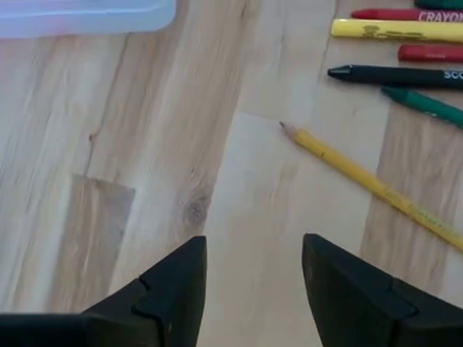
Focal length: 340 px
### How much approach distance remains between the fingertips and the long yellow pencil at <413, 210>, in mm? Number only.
75

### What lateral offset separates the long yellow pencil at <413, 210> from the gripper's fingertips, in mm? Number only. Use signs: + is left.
-92

